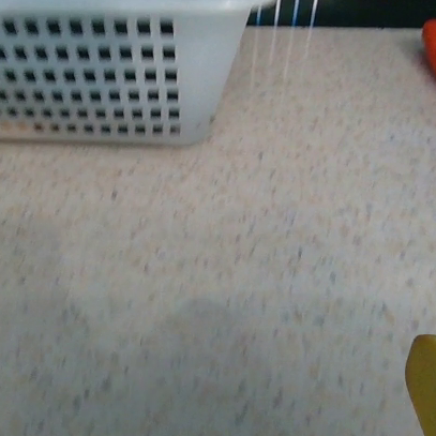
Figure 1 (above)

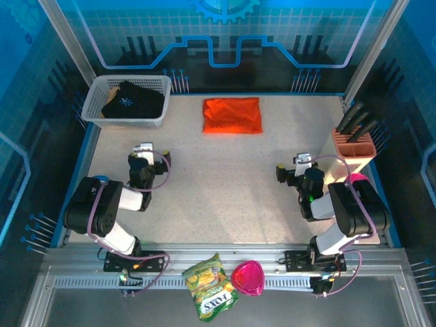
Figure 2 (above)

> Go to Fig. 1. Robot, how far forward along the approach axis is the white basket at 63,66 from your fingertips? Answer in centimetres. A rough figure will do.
About 15 cm.
